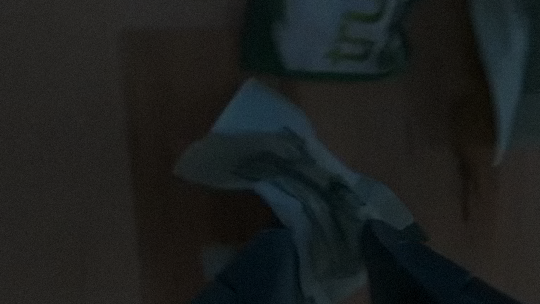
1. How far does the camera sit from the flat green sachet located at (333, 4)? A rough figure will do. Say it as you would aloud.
Four inches.
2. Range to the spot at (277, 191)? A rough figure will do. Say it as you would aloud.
Four inches.
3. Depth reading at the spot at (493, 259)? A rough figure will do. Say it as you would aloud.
Four inches.
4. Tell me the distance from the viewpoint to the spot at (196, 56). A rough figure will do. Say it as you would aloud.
Four inches.
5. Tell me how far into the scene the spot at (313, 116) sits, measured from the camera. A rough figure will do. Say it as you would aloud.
Four inches.
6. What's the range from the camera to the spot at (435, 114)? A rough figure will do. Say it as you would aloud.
Four inches.
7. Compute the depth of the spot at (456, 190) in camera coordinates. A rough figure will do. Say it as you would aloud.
Four inches.
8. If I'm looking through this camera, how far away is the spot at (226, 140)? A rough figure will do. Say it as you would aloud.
Four inches.
